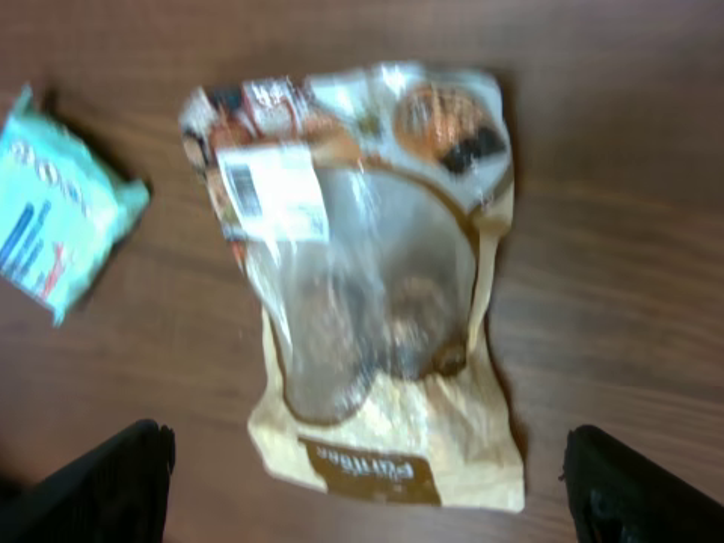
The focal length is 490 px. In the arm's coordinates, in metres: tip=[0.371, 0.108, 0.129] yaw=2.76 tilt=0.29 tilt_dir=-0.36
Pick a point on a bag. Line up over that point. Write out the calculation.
Bag: pixel (350, 160)
Spot straight below the gripper: (463, 241)
Offset right in the picture ≈ -0.042 m
Offset up in the picture ≈ 0.032 m
Picture right, in the arm's axes = (cos(yaw), sin(yaw)) = (cos(2.76), sin(2.76)) = (-0.928, 0.372)
Picture up, in the arm's axes = (-sin(yaw), cos(yaw)) = (-0.372, -0.928)
Move = offset right × picture right + offset up × picture up = -0.042 × (-0.928, 0.372) + 0.032 × (-0.372, -0.928) = (0.027, -0.045) m
Target = tip + move = (0.371, 0.108) + (0.027, -0.045) = (0.398, 0.063) m
Distance to move = √(0.027² + (-0.045)²) = 0.052 m
Lined up to begin with (within 0.02 m)? 0.052 ≥ 0.02, so no
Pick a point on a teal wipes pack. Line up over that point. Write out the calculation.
Teal wipes pack: pixel (59, 205)
Spot straight below the gripper: (463, 241)
Offset right in the picture ≈ -0.212 m
Offset up in the picture ≈ -0.005 m (measured in the arm's xy plane; from this camera angle, the point appears above the landing spot)
Picture right, in the arm's axes = (cos(yaw), sin(yaw)) = (cos(2.76), sin(2.76)) = (-0.928, 0.372)
Picture up, in the arm's axes = (-sin(yaw), cos(yaw)) = (-0.372, -0.928)
Move = offset right × picture right + offset up × picture up = -0.212 × (-0.928, 0.372) + (-0.005) × (-0.372, -0.928) = (0.199, -0.074) m
Target = tip + move = (0.371, 0.108) + (0.199, -0.074) = (0.570, 0.034) m
Distance to move = √(0.199² + (-0.074)²) = 0.212 m
Lined up to begin with (within 0.02 m)? 0.212 ≥ 0.02, so no
